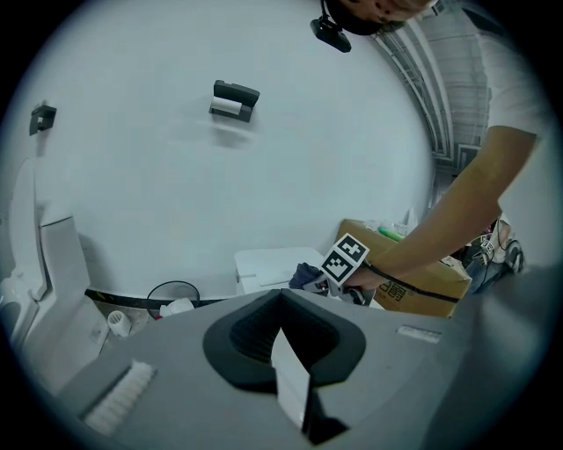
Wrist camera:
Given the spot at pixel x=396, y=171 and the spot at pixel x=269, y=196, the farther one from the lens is the spot at pixel x=396, y=171.
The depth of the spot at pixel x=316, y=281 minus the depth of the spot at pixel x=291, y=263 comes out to -18.6 cm.
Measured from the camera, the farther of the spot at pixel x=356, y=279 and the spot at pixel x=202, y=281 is the spot at pixel x=202, y=281.
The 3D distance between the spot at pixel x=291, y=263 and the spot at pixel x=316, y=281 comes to 19.2 cm.
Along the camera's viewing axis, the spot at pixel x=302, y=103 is 50.0 cm out.
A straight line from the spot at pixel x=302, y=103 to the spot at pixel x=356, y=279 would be 74.4 cm long.
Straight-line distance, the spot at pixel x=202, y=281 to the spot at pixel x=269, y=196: 56.0 cm.
